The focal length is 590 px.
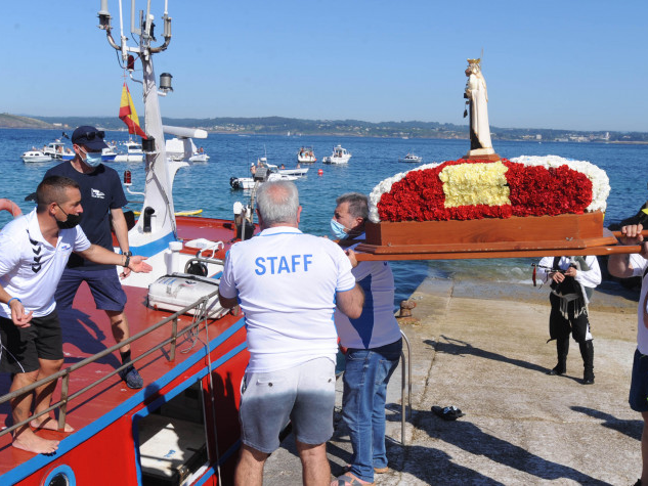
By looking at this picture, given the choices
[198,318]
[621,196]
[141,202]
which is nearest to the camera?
[198,318]

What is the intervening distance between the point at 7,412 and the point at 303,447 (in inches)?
103

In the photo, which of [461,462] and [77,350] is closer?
[461,462]

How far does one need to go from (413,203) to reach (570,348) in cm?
592

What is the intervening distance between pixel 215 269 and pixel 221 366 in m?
2.19

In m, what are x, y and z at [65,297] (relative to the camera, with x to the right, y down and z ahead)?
(-2.30, 0.48, 5.37)

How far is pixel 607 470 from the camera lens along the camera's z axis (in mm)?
4875

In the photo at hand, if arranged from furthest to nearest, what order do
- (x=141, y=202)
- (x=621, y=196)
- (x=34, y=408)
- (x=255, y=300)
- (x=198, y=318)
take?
(x=621, y=196), (x=141, y=202), (x=198, y=318), (x=34, y=408), (x=255, y=300)

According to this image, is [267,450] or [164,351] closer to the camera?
[267,450]

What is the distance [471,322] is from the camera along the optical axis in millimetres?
11080

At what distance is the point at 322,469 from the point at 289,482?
4.47ft

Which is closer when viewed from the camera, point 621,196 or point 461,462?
point 461,462

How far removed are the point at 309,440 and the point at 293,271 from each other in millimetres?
1039

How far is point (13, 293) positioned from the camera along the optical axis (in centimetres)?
394

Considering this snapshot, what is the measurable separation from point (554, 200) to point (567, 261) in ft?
12.0

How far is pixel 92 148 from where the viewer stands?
529 centimetres

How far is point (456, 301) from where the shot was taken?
13.7 meters

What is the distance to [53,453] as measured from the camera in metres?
4.15

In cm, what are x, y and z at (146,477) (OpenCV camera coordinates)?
(-173, 229, 587)

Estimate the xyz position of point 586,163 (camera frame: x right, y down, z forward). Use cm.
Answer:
(172, -52, 385)

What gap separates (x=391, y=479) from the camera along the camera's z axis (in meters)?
4.77

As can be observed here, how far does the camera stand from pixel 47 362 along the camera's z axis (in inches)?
166

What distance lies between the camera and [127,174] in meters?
11.1
